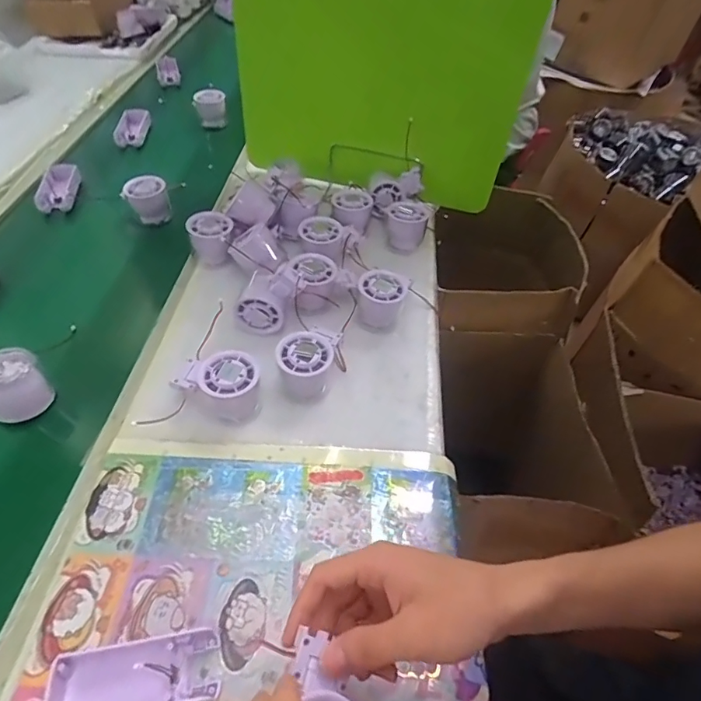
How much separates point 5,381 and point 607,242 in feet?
4.040

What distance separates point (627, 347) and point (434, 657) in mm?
919

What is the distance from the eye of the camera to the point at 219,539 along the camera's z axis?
414 millimetres

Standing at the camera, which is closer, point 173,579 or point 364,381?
point 173,579

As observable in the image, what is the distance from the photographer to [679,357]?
36.82 inches

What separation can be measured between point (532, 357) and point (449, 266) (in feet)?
1.453

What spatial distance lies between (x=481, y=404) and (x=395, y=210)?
0.410 m

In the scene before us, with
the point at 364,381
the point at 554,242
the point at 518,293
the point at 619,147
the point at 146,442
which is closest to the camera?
the point at 146,442

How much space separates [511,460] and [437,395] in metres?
0.445

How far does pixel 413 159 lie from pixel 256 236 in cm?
26.8

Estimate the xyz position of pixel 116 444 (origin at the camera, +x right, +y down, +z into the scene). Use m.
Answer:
(-0.226, 0.091, 0.465)

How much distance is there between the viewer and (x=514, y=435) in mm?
889

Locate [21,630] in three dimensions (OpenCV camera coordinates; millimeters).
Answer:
(-246, 210, 360)

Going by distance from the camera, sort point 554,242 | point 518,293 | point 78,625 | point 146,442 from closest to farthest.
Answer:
point 78,625
point 146,442
point 518,293
point 554,242

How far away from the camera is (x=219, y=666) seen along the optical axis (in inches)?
13.96

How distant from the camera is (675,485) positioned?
109.4 centimetres

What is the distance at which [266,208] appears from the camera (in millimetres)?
647

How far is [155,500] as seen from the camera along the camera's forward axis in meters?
0.431

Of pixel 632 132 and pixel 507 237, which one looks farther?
pixel 632 132

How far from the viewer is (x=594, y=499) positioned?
0.871 m

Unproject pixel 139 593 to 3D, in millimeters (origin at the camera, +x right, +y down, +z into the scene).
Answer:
(-168, 194, 383)

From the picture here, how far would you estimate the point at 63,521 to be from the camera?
423 millimetres

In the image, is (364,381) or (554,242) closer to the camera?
(364,381)
